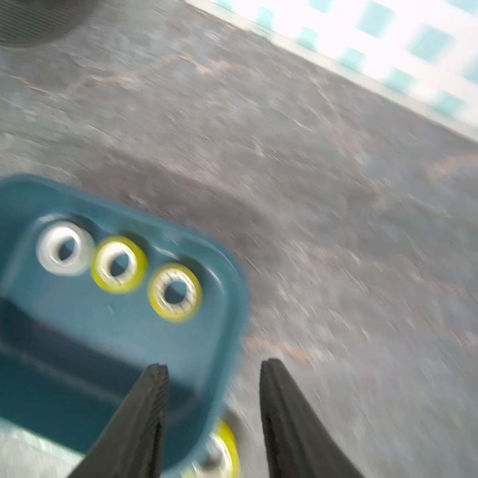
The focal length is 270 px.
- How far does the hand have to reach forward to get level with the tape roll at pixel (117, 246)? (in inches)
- 6.4 inches
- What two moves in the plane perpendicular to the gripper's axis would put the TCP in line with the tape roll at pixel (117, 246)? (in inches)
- Left 3.7 inches, down 1.5 inches
